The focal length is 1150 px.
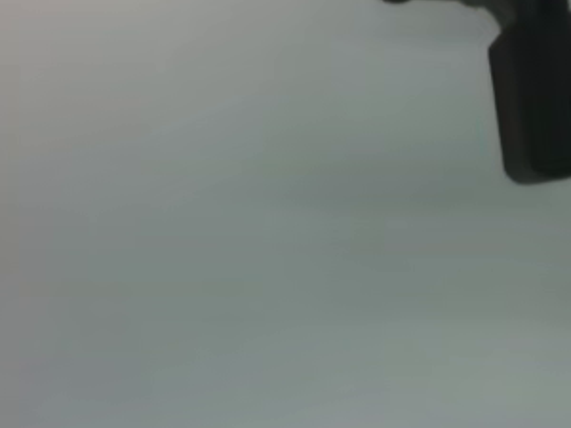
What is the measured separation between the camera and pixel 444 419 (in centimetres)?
20.4

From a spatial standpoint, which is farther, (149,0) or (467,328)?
(149,0)

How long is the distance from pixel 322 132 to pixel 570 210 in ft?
0.163

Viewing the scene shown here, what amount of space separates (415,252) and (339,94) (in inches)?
1.39

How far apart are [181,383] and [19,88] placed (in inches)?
2.68

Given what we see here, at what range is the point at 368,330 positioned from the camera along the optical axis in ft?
0.692

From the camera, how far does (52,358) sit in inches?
8.60

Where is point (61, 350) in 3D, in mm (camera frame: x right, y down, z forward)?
(-41, 26, 219)

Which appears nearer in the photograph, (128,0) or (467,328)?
(467,328)

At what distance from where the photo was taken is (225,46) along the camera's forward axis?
233 millimetres

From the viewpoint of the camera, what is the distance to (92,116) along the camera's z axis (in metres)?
0.232

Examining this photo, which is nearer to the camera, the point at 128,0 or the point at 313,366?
the point at 313,366

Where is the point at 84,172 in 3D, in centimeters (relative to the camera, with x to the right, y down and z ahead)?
(-3.8, -0.8, 22.9)

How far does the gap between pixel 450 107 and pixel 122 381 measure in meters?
0.081

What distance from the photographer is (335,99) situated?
8.88 inches

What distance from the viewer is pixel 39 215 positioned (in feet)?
0.746

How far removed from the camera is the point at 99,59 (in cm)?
23.6

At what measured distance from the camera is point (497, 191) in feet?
0.705

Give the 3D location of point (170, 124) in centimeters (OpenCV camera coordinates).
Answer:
(-2.2, -1.7, 22.9)

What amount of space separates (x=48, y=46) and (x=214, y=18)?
0.109 feet

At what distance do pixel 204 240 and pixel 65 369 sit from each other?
35 millimetres
